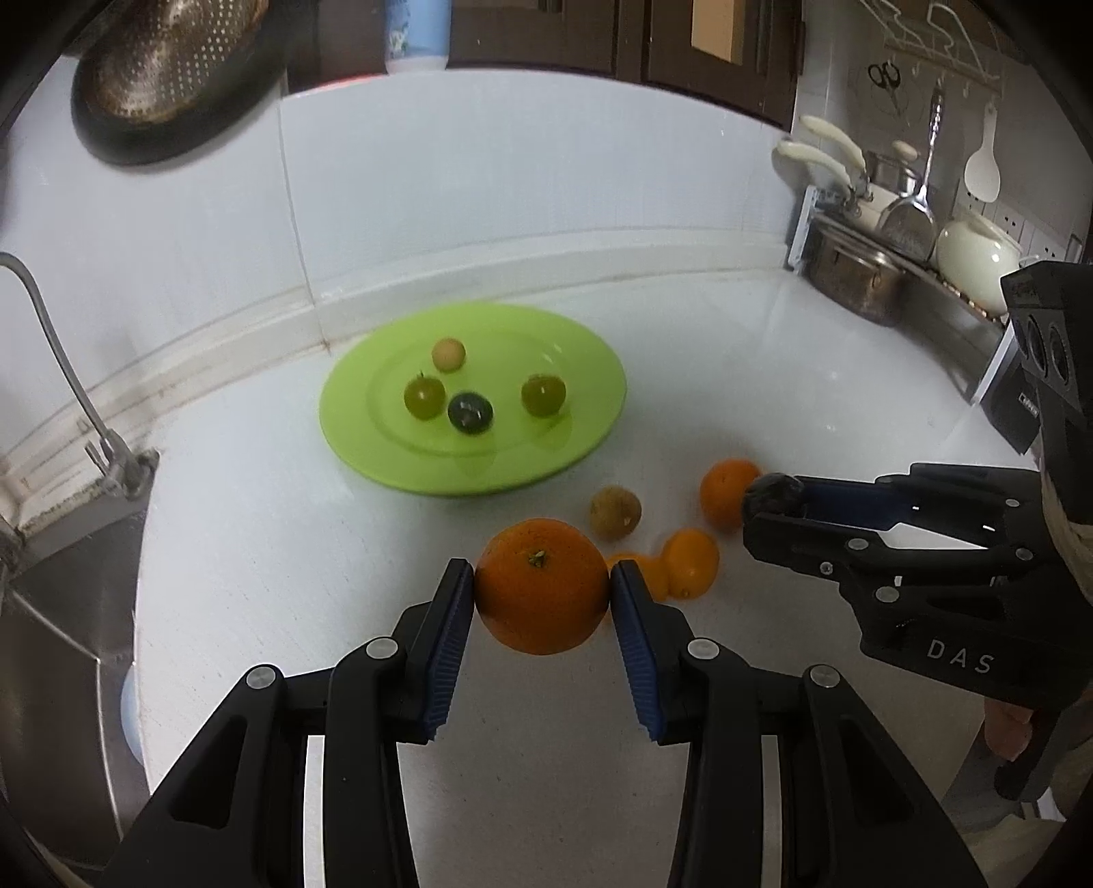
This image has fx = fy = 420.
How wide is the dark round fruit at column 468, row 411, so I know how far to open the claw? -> 2.8 cm.
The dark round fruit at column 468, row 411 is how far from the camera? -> 25.5 cm.
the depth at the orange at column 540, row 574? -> 10.6 cm.
